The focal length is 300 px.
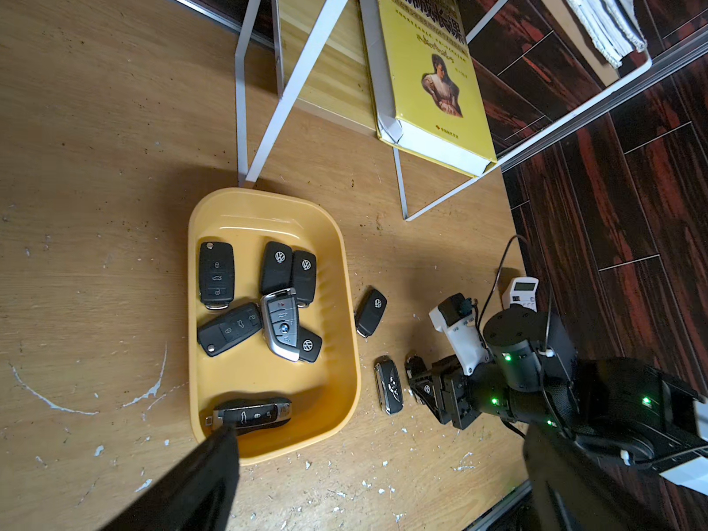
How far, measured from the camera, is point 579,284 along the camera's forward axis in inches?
27.12

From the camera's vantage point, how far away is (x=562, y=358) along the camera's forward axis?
25.6cm

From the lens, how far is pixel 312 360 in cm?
36.9

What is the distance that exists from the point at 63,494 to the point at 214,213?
25.0 cm

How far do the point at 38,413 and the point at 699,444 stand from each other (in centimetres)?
53.2

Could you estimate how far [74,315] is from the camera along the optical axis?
28.3 cm

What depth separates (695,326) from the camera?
1.713 feet

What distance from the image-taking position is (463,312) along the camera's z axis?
0.360 meters

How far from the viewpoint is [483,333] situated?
0.299 metres

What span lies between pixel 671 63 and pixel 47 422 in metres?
1.080

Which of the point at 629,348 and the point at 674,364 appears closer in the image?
the point at 674,364

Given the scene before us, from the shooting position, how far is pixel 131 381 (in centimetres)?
29.1

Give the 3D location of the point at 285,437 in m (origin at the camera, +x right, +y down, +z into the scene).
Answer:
(-0.069, 0.166, 0.310)

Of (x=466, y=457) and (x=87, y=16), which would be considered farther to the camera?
(x=466, y=457)

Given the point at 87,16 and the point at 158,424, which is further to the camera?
the point at 87,16

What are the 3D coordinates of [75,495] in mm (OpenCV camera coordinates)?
(-220, 171, 254)

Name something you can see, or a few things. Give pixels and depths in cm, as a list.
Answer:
- yellow storage box [264, 195]: 34.4 cm

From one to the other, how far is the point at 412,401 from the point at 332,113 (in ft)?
1.284
